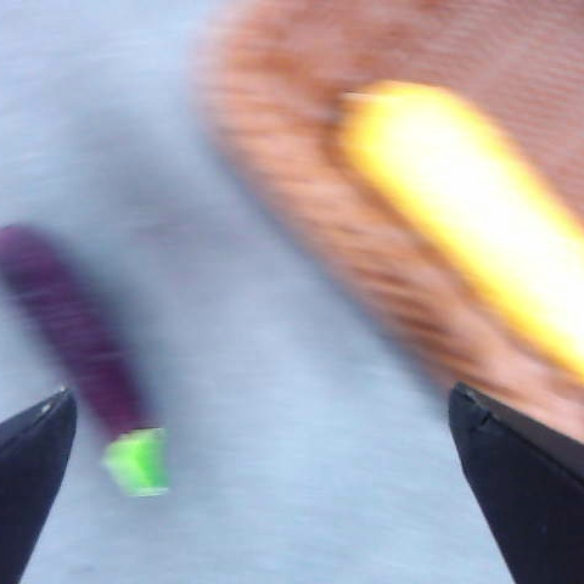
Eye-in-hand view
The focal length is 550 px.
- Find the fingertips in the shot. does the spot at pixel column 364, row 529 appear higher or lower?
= lower
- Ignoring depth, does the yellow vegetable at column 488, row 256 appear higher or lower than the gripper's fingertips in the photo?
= higher
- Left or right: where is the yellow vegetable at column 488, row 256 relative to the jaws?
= right
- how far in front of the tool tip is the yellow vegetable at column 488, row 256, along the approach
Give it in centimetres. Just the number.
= 16.5
